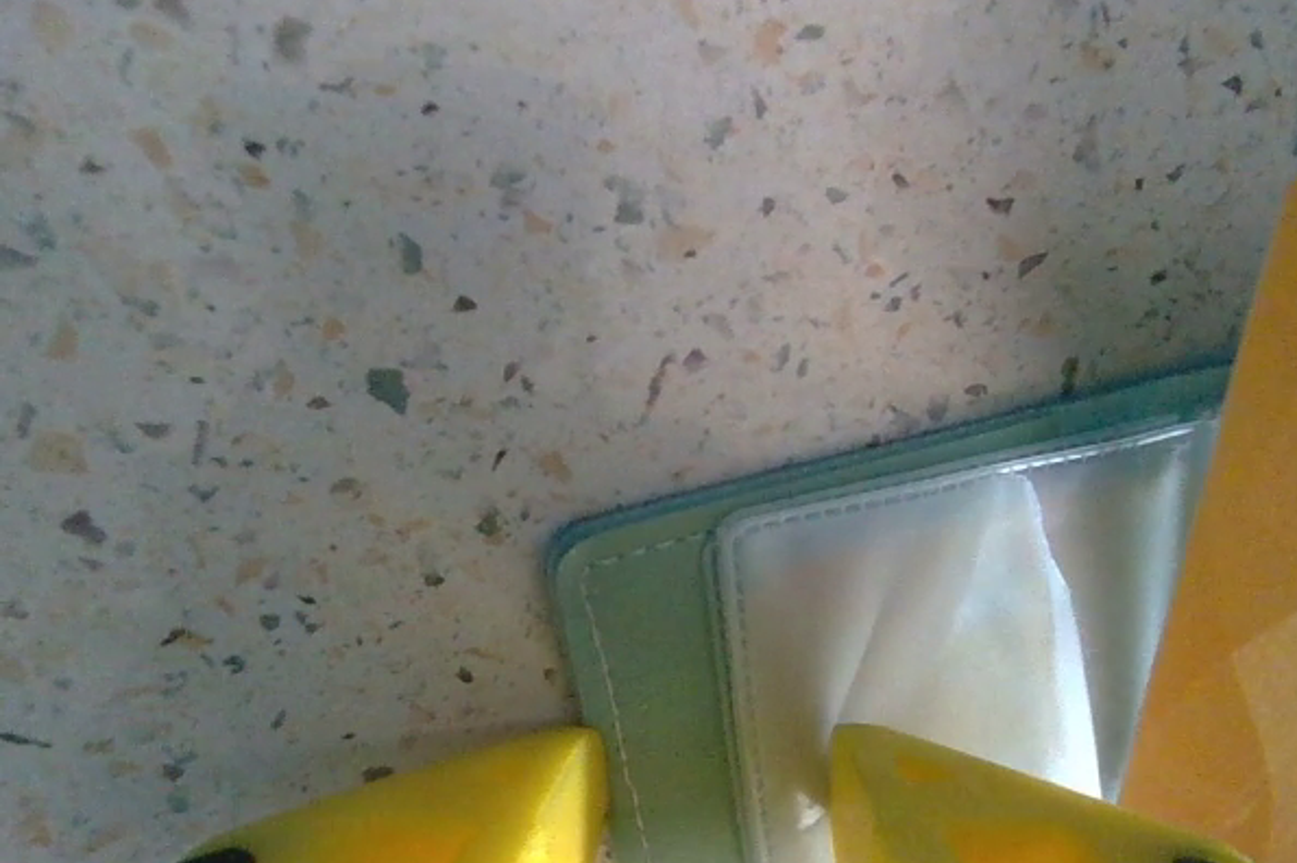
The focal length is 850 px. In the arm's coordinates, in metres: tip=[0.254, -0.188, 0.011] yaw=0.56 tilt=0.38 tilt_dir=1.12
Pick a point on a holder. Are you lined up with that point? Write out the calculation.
Holder: pixel (655, 674)
Where the gripper would land: (702, 753)
Gap right in the picture ≈ -0.005 m
Gap up in the picture ≈ 0.011 m
Picture right, in the arm's axes = (cos(yaw), sin(yaw)) = (cos(0.56), sin(0.56)) = (0.847, 0.531)
Picture up, in the arm's axes = (-sin(yaw), cos(yaw)) = (-0.531, 0.847)
Move = gap right * picture right + gap up * picture up = -0.005 * (0.847, 0.531) + 0.011 * (-0.531, 0.847) = (-0.010, 0.007) m
Goal = tip + move = (0.254, -0.188) + (-0.010, 0.007) = (0.244, -0.181) m
Length of the move = sqrt((-0.010)^2 + 0.007^2) = 0.012 m
Lined up (within 0.02 m)? 0.012 < 0.02, so yes
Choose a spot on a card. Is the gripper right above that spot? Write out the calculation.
Card: pixel (1287, 543)
Where the gripper would land: (702, 753)
Gap right in the picture ≈ 0.049 m
Gap up in the picture ≈ 0.029 m
Picture right, in the arm's axes = (cos(yaw), sin(yaw)) = (cos(0.56), sin(0.56)) = (0.847, 0.531)
Picture up, in the arm's axes = (-sin(yaw), cos(yaw)) = (-0.531, 0.847)
Move = gap right * picture right + gap up * picture up = 0.049 * (0.847, 0.531) + 0.029 * (-0.531, 0.847) = (0.026, 0.051) m
Goal = tip + move = (0.254, -0.188) + (0.026, 0.051) = (0.280, -0.137) m
Length of the move = sqrt(0.026^2 + 0.051^2) = 0.057 m
Lined up (within 0.02 m)? 0.057 >= 0.02, so no
